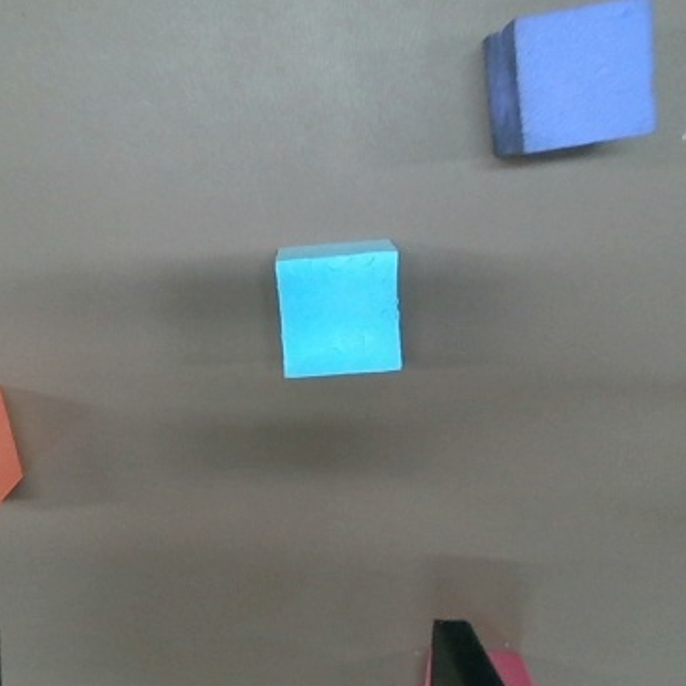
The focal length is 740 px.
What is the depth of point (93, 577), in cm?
47.7
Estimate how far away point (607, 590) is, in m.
0.456
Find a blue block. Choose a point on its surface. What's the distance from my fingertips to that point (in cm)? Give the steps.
Where the fingertips would meet: pixel (218, 636), depth ≈ 16.4 cm
Blue block: pixel (571, 68), depth ≈ 32.4 cm
Forward = object depth - fingertip depth = 32.4 - 16.4 = 16.0 cm
Right of the fingertips ≈ 14.7 cm
Down from the fingertips ≈ -19.2 cm
Total distance = √(forward² + right² + down²) = √(16.0² + 14.7² + (-19.2)²) = 29.0 cm
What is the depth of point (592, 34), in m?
0.319
